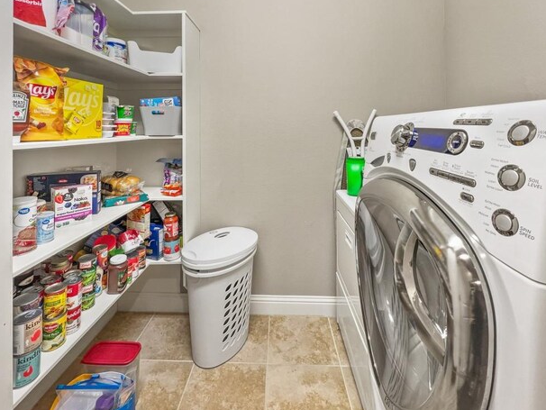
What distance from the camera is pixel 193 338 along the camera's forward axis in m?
1.47

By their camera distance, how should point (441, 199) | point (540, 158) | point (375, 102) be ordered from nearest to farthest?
point (540, 158)
point (441, 199)
point (375, 102)

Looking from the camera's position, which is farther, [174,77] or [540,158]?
[174,77]

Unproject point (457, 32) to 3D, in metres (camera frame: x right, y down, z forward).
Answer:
(1.01, -0.95, 1.67)

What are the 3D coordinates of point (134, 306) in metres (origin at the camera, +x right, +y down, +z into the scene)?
(-0.89, 0.66, 1.93)

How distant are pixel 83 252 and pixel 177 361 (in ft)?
2.30

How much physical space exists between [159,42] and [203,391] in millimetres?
1878

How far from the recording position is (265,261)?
1.88 meters

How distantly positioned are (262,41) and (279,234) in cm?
114

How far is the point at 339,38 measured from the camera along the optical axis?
1.73 m

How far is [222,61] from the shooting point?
175cm

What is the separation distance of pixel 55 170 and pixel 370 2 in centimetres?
187

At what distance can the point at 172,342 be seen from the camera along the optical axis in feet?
5.38

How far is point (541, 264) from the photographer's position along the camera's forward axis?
42 centimetres

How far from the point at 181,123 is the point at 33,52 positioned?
0.68m

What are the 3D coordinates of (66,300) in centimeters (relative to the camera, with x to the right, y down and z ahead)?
(-74, 34, 106)

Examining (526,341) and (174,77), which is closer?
(526,341)

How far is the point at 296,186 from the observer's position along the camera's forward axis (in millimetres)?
1824

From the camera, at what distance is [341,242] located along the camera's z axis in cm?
157

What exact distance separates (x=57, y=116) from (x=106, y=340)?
1.24m

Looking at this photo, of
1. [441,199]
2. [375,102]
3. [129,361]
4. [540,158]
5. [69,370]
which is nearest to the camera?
[540,158]

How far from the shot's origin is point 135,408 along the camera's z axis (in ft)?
3.98
